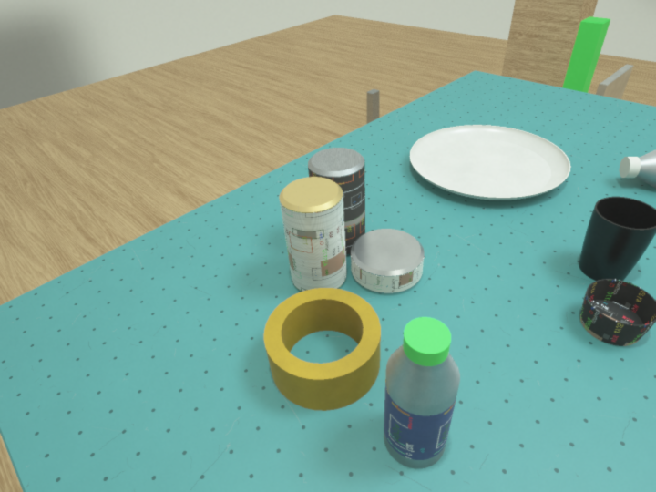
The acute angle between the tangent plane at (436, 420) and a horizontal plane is 90 deg.
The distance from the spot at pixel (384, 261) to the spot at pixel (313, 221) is 4 inches.
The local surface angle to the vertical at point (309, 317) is 0 deg.
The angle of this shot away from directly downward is 51 deg.
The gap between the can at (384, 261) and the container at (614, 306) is 6 inches.
